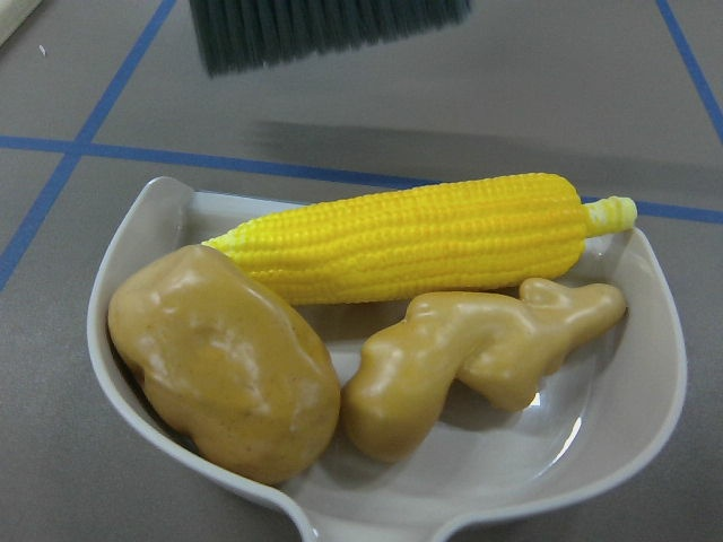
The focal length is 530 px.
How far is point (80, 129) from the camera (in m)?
0.317
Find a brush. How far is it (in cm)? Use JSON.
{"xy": [244, 34], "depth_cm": 25.3}
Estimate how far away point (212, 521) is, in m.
0.195
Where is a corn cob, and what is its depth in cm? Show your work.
Position in the image: (486, 234)
Endpoints: (415, 187), (427, 290)
Size in pixels = √((427 − 415)² + (290 − 187)²) = 104 px
Actual size ≈ 4.5 cm
Distance from the camera = focal length × actual size / size in pixels = 530 × 4.5 / 104 = 22.9 cm
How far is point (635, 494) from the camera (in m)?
0.208
